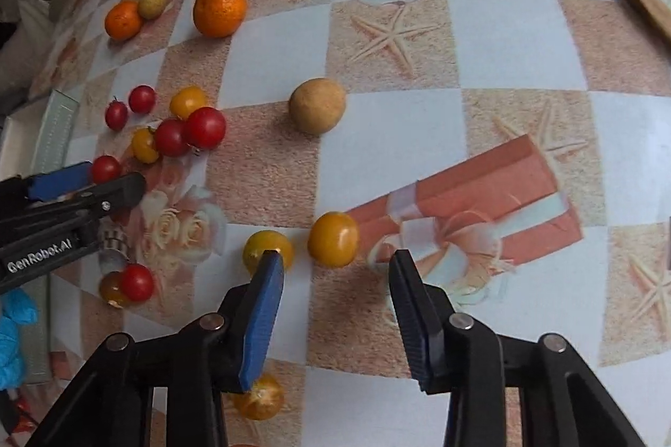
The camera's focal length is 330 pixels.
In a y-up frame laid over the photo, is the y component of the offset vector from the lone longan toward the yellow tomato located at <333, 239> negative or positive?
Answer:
negative
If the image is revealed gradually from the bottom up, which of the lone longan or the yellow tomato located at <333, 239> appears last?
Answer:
the lone longan
